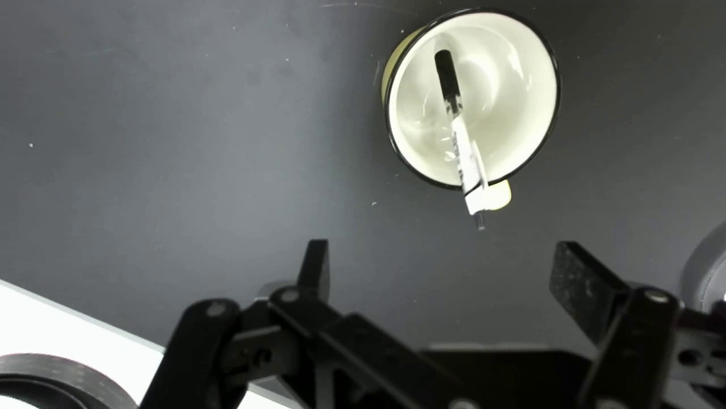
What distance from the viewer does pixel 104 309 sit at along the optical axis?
37.0 centimetres

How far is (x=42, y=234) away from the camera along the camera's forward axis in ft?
1.113

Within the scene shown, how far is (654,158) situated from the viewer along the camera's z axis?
335 mm

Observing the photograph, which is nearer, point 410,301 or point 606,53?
point 606,53

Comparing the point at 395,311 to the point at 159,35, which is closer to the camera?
the point at 159,35

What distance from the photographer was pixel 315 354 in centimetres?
9.5

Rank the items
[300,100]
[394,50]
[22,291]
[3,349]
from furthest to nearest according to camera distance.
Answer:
[3,349], [22,291], [300,100], [394,50]

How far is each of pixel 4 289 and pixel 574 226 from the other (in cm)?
49.4

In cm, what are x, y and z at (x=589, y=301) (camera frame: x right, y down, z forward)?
(7.2, 3.1, 13.4)

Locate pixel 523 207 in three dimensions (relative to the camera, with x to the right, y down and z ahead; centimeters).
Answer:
(13.2, 0.0, 34.7)

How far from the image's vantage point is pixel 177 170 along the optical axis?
1.056 feet

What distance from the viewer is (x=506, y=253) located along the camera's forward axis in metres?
0.364

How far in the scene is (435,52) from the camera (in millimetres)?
278

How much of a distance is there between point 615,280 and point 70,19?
345 millimetres

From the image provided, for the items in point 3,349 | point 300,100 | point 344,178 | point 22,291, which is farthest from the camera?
point 3,349

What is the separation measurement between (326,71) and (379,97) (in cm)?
4.2

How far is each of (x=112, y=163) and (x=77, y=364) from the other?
0.232 metres

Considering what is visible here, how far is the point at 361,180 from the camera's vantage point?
331 millimetres

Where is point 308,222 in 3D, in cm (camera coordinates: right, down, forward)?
(-4.7, 1.4, 34.4)

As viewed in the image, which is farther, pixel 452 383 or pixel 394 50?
pixel 394 50

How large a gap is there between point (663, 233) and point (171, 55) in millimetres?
421

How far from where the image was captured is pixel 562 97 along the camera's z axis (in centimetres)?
31.2

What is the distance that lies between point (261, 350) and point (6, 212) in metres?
0.339
